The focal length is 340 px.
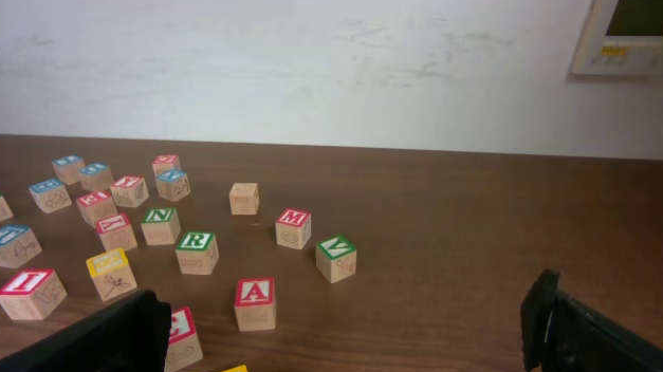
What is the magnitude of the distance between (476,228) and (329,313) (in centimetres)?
21.8

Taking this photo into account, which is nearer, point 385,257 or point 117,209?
point 385,257

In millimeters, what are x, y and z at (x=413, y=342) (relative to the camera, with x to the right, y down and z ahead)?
(67, 127, 278)

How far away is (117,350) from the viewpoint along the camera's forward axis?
0.239 feet

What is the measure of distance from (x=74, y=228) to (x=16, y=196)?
148 mm

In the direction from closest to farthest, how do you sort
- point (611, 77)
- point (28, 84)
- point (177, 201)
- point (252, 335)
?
point (252, 335) < point (177, 201) < point (611, 77) < point (28, 84)

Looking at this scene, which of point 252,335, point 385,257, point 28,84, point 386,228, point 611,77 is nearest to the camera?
point 252,335

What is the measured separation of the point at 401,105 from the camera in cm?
58.0

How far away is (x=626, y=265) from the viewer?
0.36 metres

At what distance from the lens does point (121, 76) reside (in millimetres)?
591

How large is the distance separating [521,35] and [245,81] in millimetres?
439

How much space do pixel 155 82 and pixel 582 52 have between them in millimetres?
686

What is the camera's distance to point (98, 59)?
579 millimetres

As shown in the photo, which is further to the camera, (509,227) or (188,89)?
(188,89)

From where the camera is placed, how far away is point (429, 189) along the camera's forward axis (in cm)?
49.6

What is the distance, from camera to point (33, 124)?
0.65 metres

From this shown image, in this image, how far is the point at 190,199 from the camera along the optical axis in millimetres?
465

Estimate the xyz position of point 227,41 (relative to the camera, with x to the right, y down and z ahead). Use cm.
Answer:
(-16.7, -23.3, 55.0)

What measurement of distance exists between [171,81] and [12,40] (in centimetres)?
27.6

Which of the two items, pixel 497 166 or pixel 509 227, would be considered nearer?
pixel 509 227

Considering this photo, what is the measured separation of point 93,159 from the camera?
57.1 cm

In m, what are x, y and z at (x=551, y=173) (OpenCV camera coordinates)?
(0.349, -0.019, 0.545)

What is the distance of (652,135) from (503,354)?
54.7 centimetres
